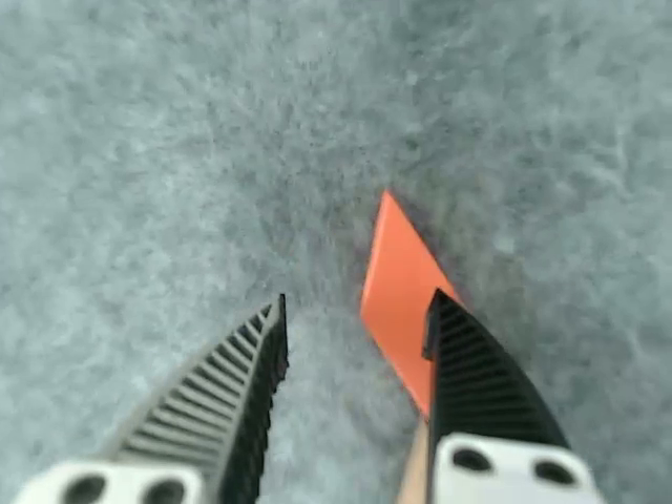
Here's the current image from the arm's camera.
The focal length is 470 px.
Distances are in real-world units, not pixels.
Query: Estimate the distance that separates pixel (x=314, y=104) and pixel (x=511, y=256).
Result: 2.8 in
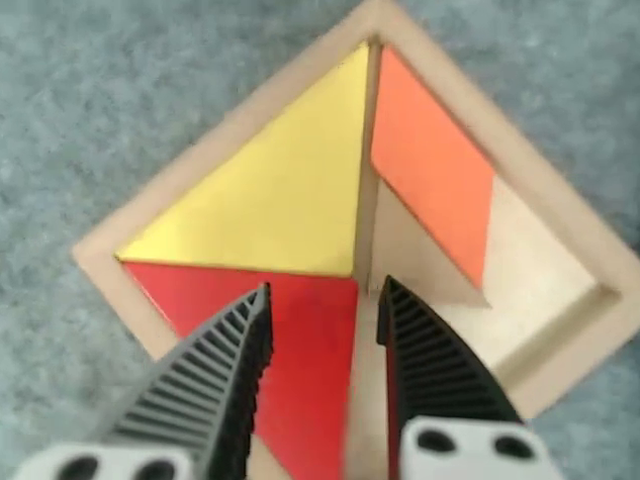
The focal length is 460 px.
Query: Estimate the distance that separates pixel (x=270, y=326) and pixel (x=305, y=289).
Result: 0.8 in
